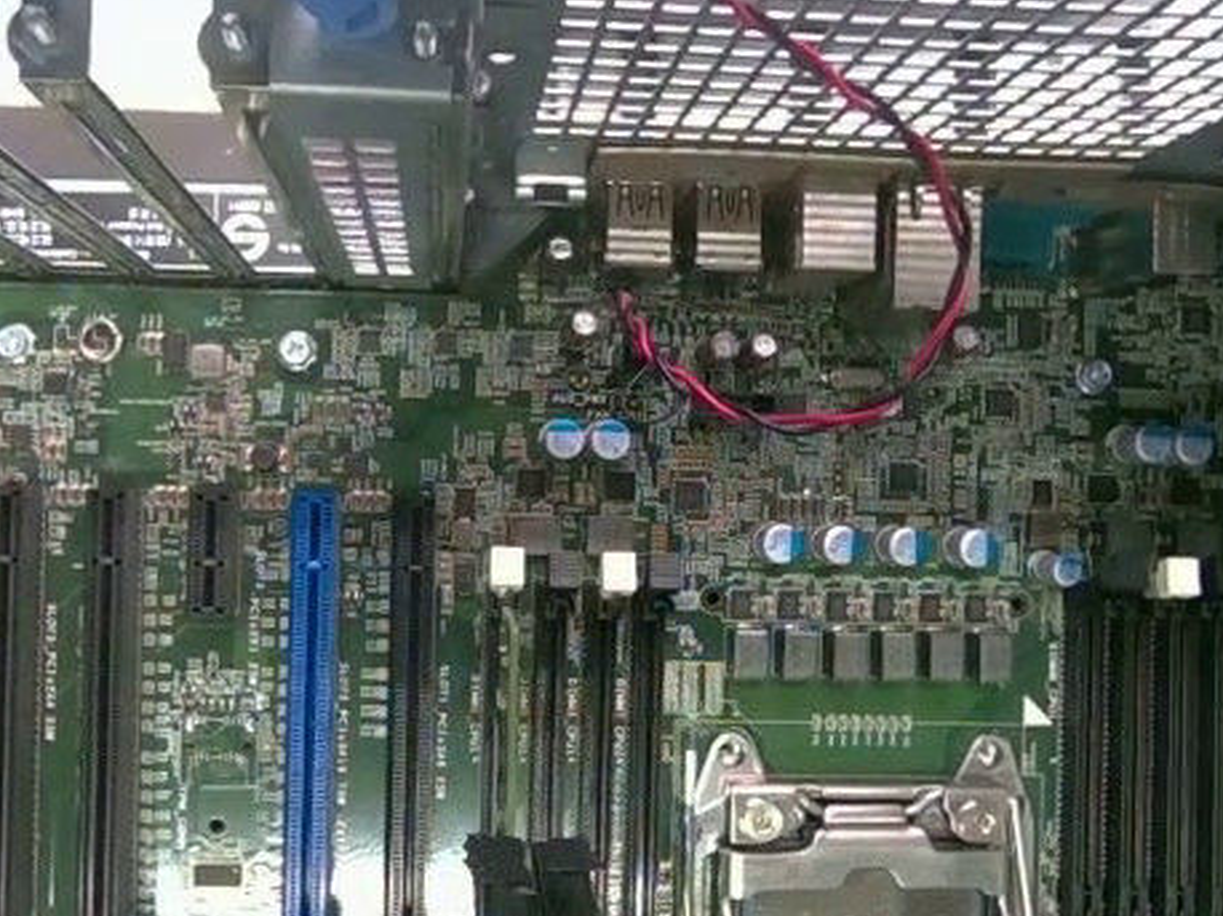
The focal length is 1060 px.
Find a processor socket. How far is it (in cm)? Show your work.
Location: (895, 879)
Edge pixels: (685, 883), (1034, 890)
Span in the image = sqrt((1034 - 685)^2 + (890 - 883)^2) = 349 px
Physical span ≈ 7.4 cm
Distance = focal length * physical span / span in the image = 1060 * 7.4 / 349 = 22.5 cm
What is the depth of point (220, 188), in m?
0.154
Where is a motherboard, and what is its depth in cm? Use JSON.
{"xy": [313, 594], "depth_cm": 21.4}
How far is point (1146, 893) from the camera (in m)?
0.223
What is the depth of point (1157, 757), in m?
0.223
